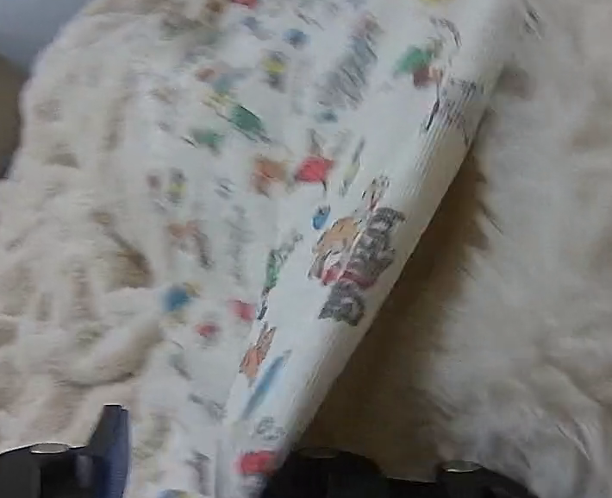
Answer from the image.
foreground pick, the point at (260, 497) vs the point at (98, 294) ... the point at (260, 497)
viewer distance to the point at (90, 260) ... 24.5 inches
lens-to-point at (103, 72) distance ... 29.3 inches
3D dist the point at (105, 215) to the point at (98, 294) ... 4.1 inches
range to the point at (85, 109) ... 29.2 inches
farther from lens, the point at (18, 59) or the point at (105, 215) ... the point at (18, 59)
